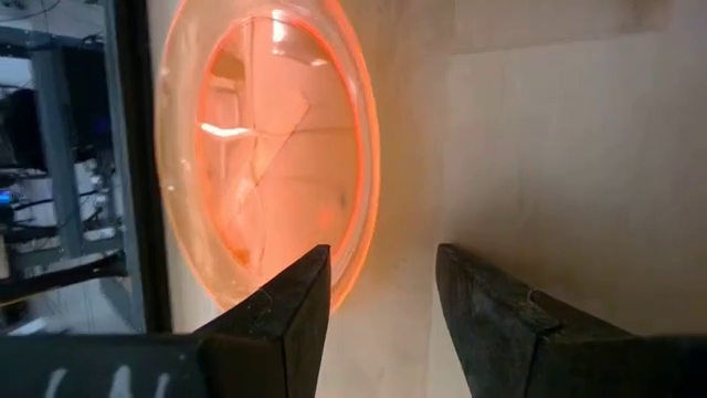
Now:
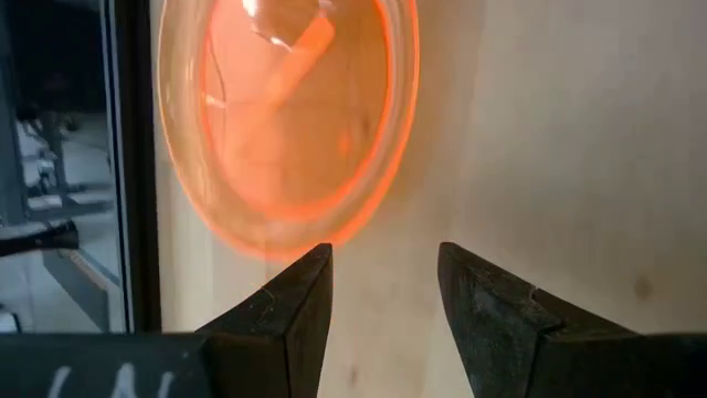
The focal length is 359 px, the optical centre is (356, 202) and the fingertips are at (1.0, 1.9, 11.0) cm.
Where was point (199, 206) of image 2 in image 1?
[198, 272]
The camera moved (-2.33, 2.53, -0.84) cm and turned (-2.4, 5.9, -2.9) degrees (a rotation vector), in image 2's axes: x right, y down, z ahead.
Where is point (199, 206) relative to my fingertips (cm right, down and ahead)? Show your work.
Same point in image 1: (198, 272)
Lens distortion: small
With the camera's turn undone = (198, 272) rotated by (2.4, -5.9, 2.9) degrees = (150, 250)
Parallax in x = 150 - 199 = -49 px
Pixels from centre = 150 - 356 = -206 px
Depth = (focal length * move right - pixels from centre * move ahead) / parallax = (359 * (-2.33) - (-206) * (-0.84)) / (-49) = (-836.47 - 173.04) / (-49) = -1009.51 / (-49) = 20.6 cm
Right of the camera = (x - centre x) * depth / focal length = (199 - 356) * 20.6 / 359 = -9.0 cm
Down from the camera = (y - centre y) * depth / focal length = (206 - 202) * 20.6 / 359 = 0.2 cm
Offset = (right, down, depth) - fingertips = (-9.0, 0.2, 20.6) - (1.0, 1.9, 11.0) = (-10.0, -1.7, 9.6) cm
Would closing now pinch that exact spot? no
